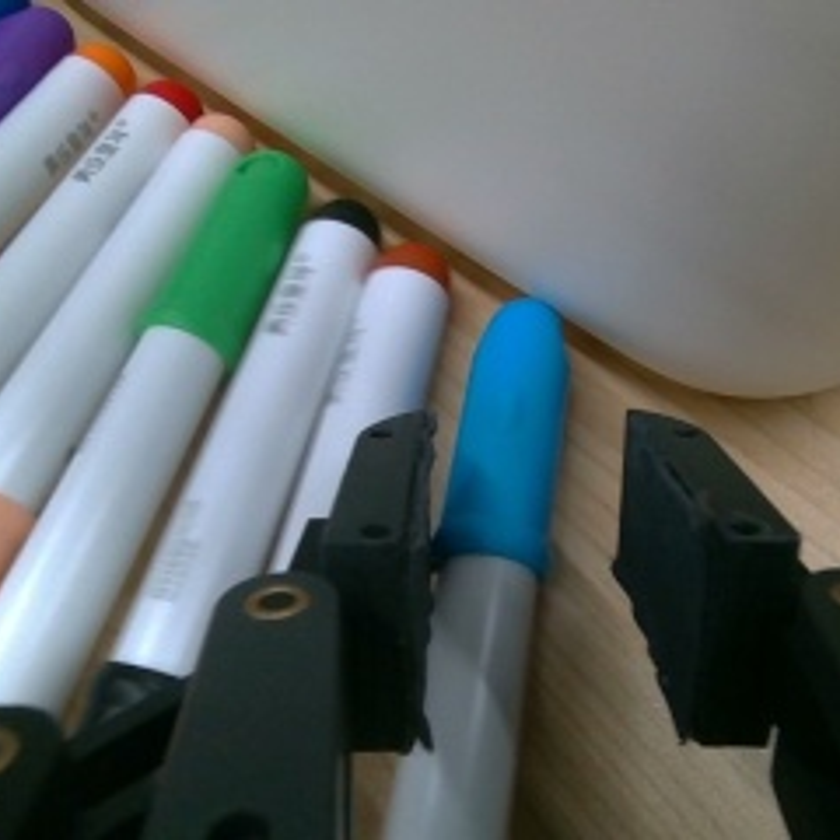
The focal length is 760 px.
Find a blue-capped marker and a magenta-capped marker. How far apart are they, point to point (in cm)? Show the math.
Blue-capped marker: at (453, 785), depth ~ 7.5 cm
Magenta-capped marker: at (15, 54), depth ~ 16.4 cm
Gap in the image plane ~ 15.1 cm
Depth gap = 16.4 - 7.5 = 8.9 cm
Total distance = sqrt(gap in the image plane**2 + depth gap**2) = sqrt(15.1**2 + 8.9**2) = 17.5 cm
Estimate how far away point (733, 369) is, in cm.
11.9
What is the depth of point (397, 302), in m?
0.128
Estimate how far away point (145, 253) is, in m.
0.135
